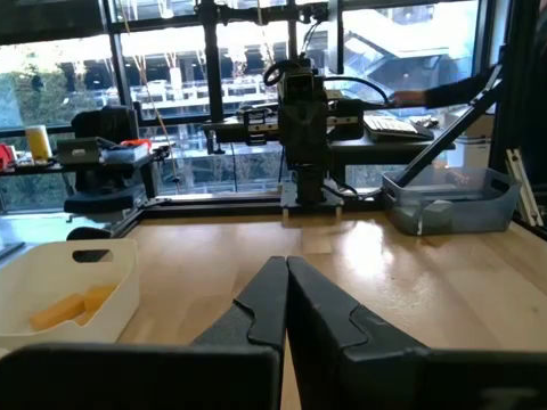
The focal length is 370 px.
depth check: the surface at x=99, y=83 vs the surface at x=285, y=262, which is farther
The surface at x=99, y=83.
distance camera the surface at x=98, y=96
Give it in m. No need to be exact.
~3.3 metres.
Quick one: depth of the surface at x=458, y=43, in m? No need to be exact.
~3.2 metres.
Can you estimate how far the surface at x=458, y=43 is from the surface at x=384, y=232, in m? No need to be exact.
~3.2 metres.
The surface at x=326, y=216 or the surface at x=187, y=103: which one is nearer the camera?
The surface at x=326, y=216.
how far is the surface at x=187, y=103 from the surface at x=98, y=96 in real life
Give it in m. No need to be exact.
~0.8 metres.
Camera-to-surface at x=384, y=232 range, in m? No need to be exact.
~0.7 metres.
